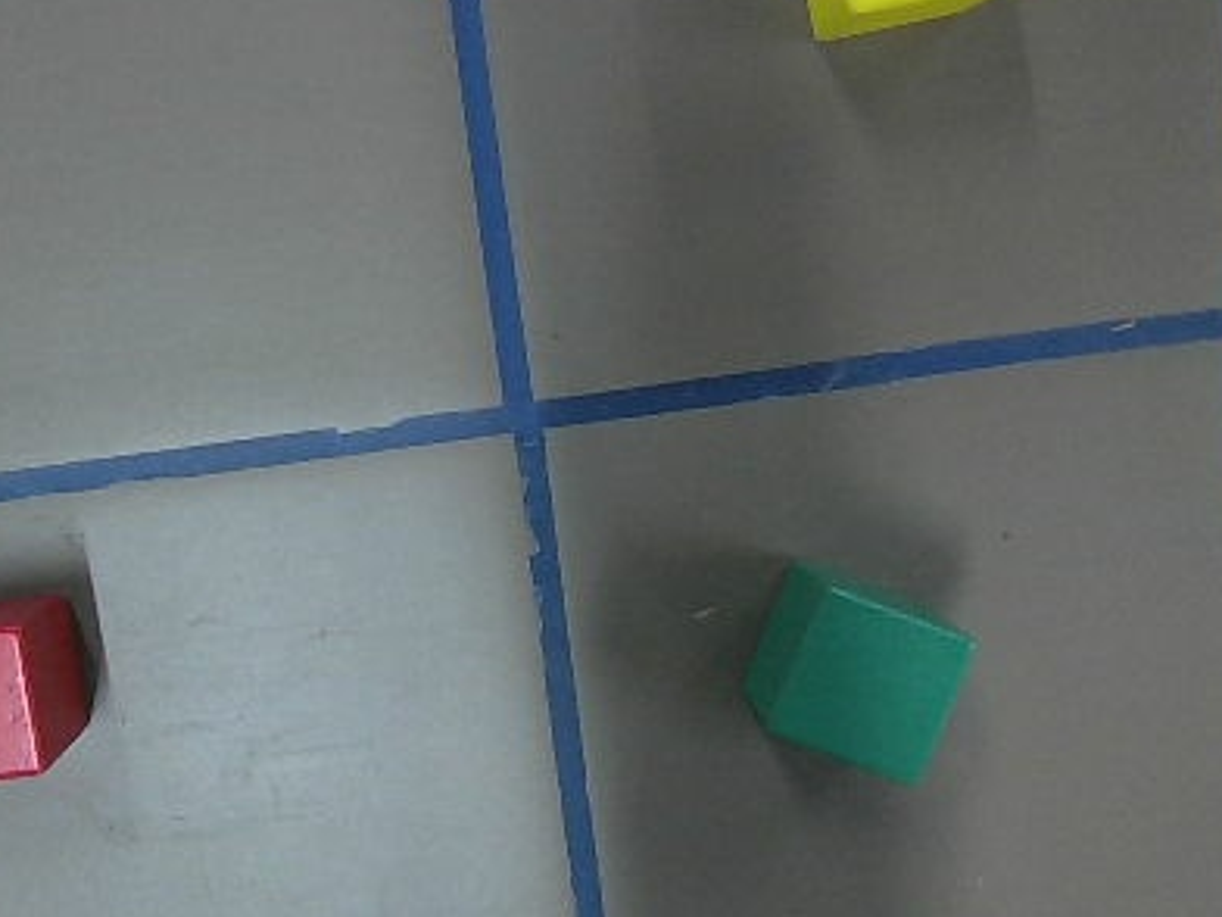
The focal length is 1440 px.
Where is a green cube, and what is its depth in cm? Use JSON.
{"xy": [855, 678], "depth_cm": 45.0}
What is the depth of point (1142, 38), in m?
0.47
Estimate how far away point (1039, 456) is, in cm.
48.4
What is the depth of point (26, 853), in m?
0.51
